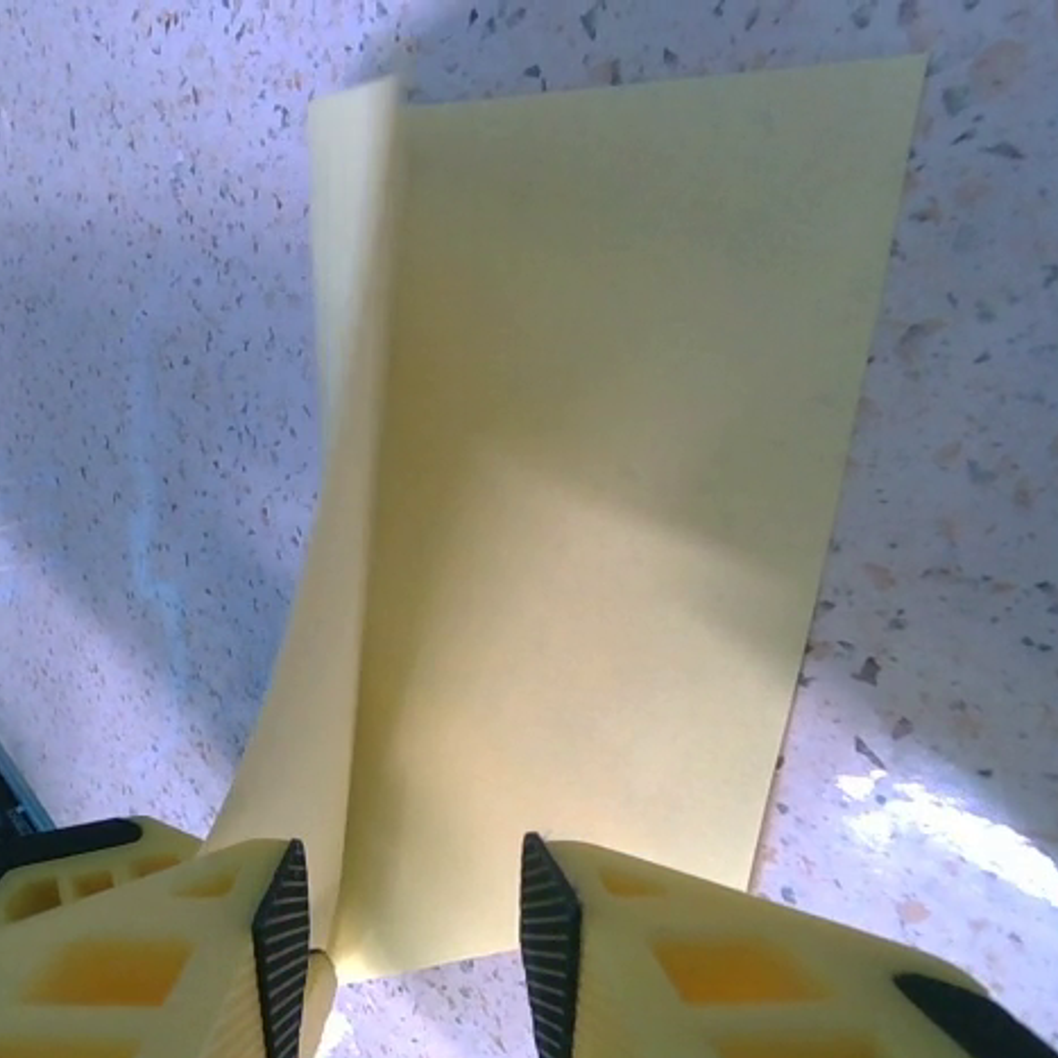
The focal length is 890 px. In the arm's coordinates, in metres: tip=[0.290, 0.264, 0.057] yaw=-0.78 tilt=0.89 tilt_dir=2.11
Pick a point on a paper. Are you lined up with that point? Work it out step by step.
Paper: pixel (633, 295)
Spot straight below the gripper: (687, 737)
Gap right in the image ~ -0.012 m
Gap up in the image ~ 0.059 m
Image right, in the arm's axes = (cos(yaw), sin(yaw)) = (cos(-0.78), sin(-0.78)) = (0.711, -0.703)
Image up, in the arm's axes = (-sin(yaw), cos(yaw)) = (0.703, 0.711)
Move = gap right * image right + gap up * image up = -0.012 * (0.711, -0.703) + 0.059 * (0.703, 0.711) = (0.033, 0.050) m
New position = tip + move = (0.290, 0.264) + (0.033, 0.050) = (0.323, 0.314) m
Distance to move = sqrt(0.033**2 + 0.050**2) = 0.060 m
Lined up (within 0.02 m)? 0.060 >= 0.02, so no
